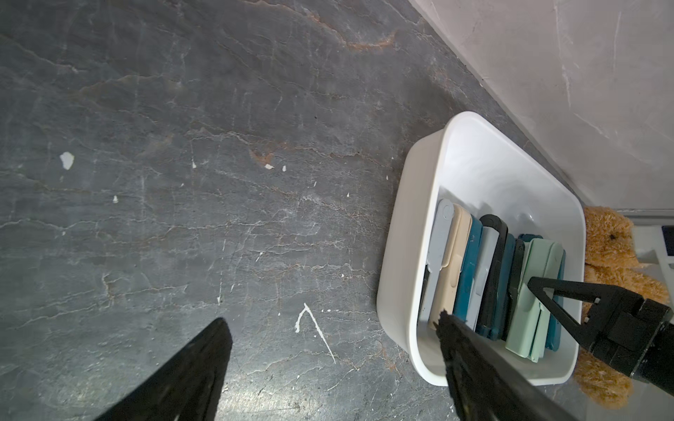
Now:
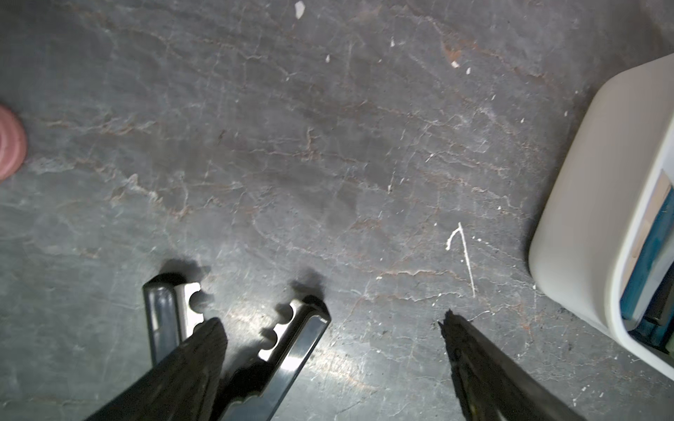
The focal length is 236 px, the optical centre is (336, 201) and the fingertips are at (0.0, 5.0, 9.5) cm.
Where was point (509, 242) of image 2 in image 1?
[360, 301]
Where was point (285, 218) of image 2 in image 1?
[88, 378]
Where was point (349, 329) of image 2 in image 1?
out of view
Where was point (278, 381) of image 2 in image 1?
out of view
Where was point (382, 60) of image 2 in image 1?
[185, 184]
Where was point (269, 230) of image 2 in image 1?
[67, 398]
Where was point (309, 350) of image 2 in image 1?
out of view
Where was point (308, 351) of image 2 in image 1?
out of view
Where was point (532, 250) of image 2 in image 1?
[377, 304]
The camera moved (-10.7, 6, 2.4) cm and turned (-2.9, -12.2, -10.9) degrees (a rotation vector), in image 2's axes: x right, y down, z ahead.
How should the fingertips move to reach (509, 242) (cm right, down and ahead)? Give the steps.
Match in image 1: (360, 301)
Lens distortion: small
With the camera's turn undone = (360, 301) rotated by (2.9, 12.2, 10.9) degrees = (392, 298)
Shift in x = 392 - 509 = -117 px
Pixels from centre = 392 - 336 = 56 px
Depth = (focal length × move right - pixels from centre × move ahead) / shift = (236 × (-10.7) - 56 × 2.4) / (-117) = (-2525.2 - 134.4) / (-117) = -2659.6 / (-117) = 22.7 cm
Right of the camera ≈ 16.7 cm
Down from the camera ≈ 3.7 cm
From the fingertips = (right, down, depth) - fingertips = (16.7, 3.7, 22.7) - (0.0, 5.0, 9.5) = (16.7, -1.3, 13.2) cm
Would closing now pinch that exact spot? no
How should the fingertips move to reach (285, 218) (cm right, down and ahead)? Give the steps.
Match in image 1: (88, 378)
Lens distortion: small
With the camera's turn undone = (88, 378) rotated by (2.9, 12.2, 10.9) degrees = (160, 296)
Shift in x = 160 - 285 = -125 px
Pixels from centre = 160 - 336 = -176 px
Depth = (focal length × move right - pixels from centre × move ahead) / shift = (236 × (-10.7) - (-176) × 2.4) / (-125) = (-2525.2 - (-422.4)) / (-125) = -2102.8 / (-125) = 16.8 cm
Right of the camera = (x - centre x) × depth / focal length = (285 - 336) × 16.8 / 236 = -3.6 cm
Down from the camera = (y - centre y) × depth / focal length = (218 - 201) × 16.8 / 236 = 1.2 cm
From the fingertips = (right, down, depth) - fingertips = (-3.6, 1.2, 16.8) - (0.0, 5.0, 9.5) = (-3.6, -3.8, 7.3) cm
Would closing now pinch that exact spot? no
